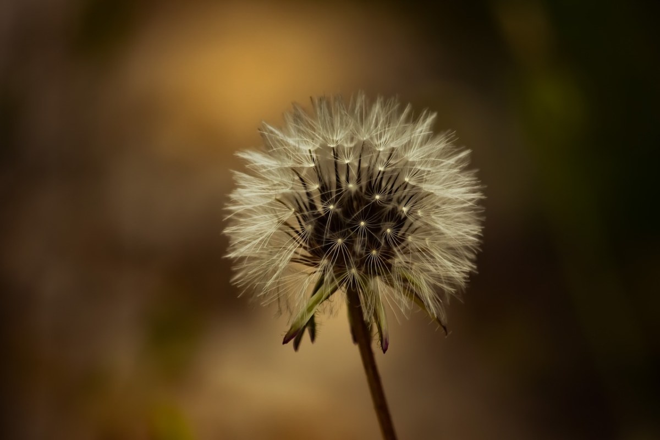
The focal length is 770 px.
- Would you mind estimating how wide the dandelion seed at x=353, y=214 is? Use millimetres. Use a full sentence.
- The dandelion seed at x=353, y=214 measures 39 mm across.
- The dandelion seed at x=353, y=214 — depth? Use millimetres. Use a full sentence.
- The range from the camera to the dandelion seed at x=353, y=214 is 117 mm.
